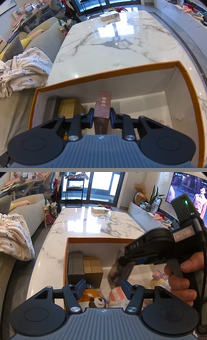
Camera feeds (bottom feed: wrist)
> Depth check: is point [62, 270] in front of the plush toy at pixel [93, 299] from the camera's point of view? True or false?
False
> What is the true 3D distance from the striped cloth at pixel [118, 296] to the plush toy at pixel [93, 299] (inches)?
2.0 inches
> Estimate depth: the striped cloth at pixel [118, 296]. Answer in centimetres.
18.6 centimetres
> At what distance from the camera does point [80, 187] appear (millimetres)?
1787 millimetres
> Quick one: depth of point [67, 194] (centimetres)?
193.5 centimetres
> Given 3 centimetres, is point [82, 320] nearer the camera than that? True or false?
False
